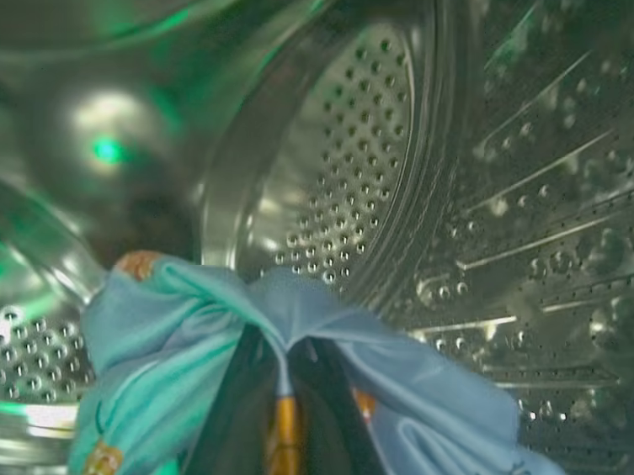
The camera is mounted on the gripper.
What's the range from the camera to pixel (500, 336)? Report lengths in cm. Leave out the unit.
28.4
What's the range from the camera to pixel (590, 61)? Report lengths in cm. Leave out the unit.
22.9
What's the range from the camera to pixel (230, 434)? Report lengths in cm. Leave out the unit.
6.3
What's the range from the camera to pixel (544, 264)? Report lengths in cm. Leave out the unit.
26.1
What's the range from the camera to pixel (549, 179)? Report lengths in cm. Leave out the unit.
25.5
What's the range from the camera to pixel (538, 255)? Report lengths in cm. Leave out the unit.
26.4
